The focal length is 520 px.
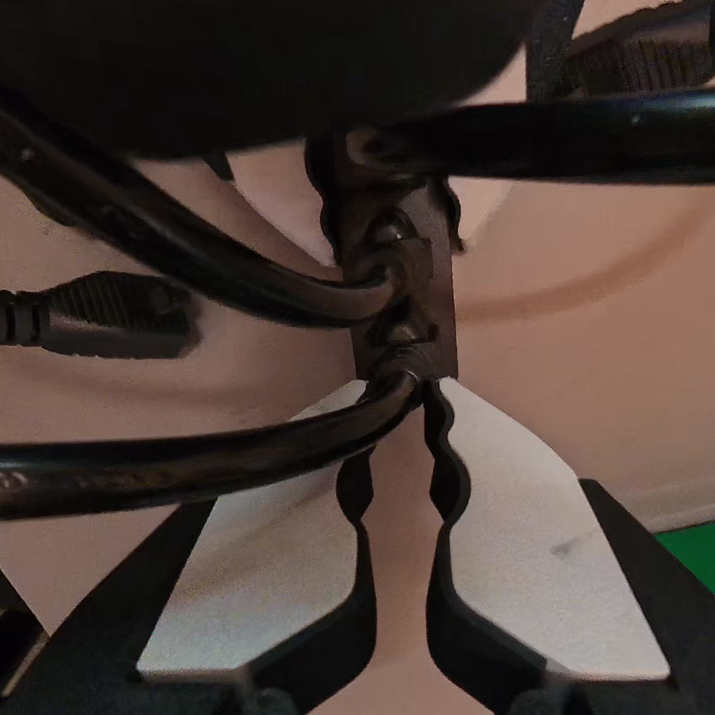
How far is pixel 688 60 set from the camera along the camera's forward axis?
0.476 ft

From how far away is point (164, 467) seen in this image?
0.063m

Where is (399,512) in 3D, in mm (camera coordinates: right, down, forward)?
(22, 75, 236)

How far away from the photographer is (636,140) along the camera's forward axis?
0.055 metres

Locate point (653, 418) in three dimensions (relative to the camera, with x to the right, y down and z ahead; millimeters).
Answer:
(129, 28, 210)

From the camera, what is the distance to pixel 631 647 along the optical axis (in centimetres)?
5.9

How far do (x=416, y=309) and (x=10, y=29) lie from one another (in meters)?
0.129

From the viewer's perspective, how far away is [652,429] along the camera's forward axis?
0.211 meters

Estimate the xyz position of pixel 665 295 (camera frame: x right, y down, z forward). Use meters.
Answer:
(0.123, -0.023, 0.198)

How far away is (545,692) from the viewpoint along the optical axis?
5.5cm

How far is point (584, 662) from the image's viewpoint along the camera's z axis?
58mm

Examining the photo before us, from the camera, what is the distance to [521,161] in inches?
2.66

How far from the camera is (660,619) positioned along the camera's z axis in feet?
0.204
